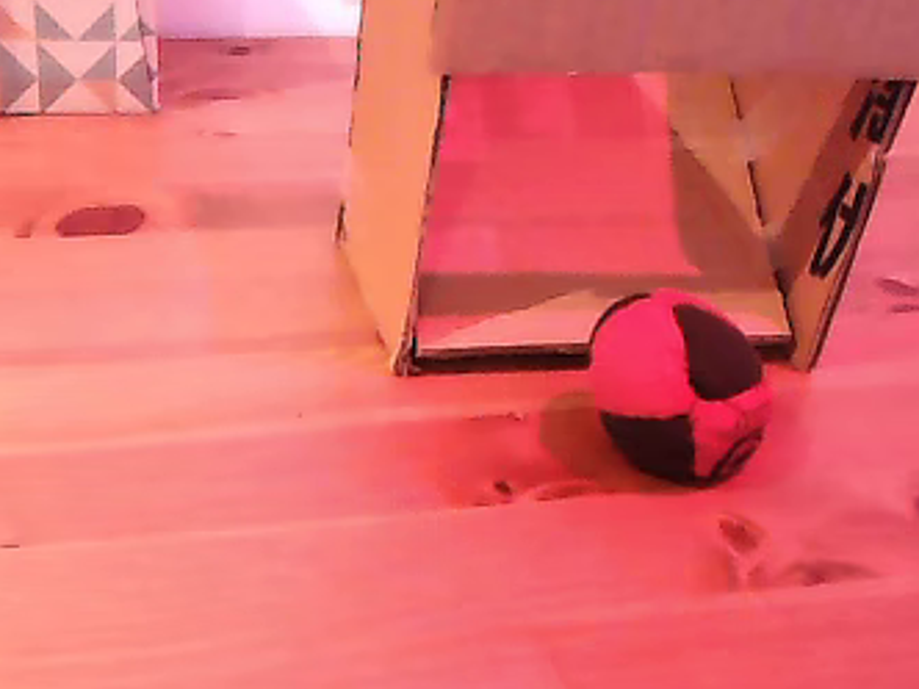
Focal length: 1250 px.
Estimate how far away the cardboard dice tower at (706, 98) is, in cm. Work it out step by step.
Real size ≈ 18.0 cm
Edges: (355, 98), (909, 98)
Size in the image = 909 - 355 = 554 px
Distance from the camera = focal length · real size / size in the image = 1250 · 18.0 / 554 = 40.6 cm
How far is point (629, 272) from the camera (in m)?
0.470
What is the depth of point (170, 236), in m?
0.507
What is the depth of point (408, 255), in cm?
41.3
